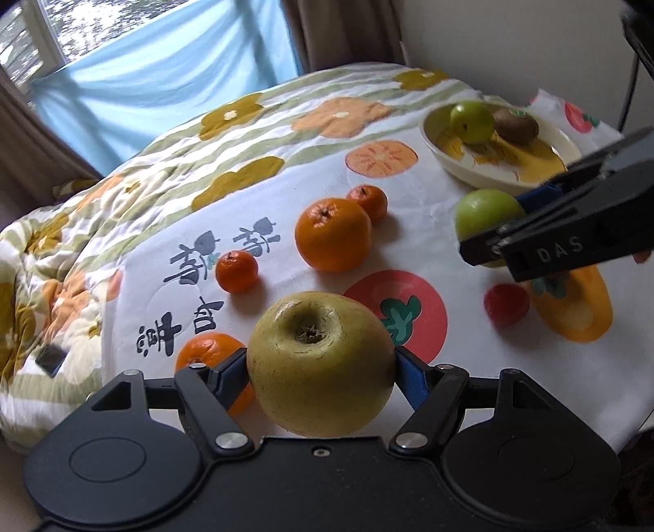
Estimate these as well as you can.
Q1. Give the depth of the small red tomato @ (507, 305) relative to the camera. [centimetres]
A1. ~17.6 cm

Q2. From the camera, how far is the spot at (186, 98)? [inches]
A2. ~47.5 in

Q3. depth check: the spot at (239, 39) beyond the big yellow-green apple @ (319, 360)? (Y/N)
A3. Y

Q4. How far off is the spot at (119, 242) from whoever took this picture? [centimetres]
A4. ~73.0 cm

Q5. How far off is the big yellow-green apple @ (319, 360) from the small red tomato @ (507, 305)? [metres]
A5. ~0.141 m

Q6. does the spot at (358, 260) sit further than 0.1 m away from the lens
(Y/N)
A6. Y

